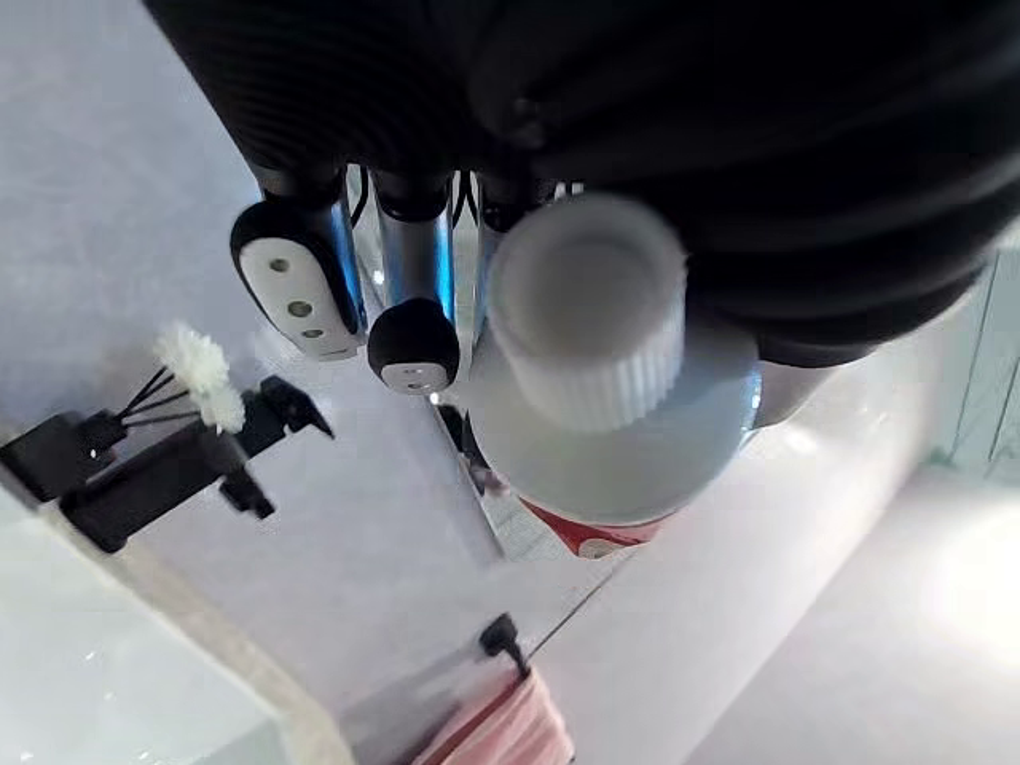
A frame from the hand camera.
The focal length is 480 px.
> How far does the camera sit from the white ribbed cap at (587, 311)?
Roughly 5.7 cm.
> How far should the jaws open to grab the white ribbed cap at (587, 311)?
Roughly 2.5 cm.
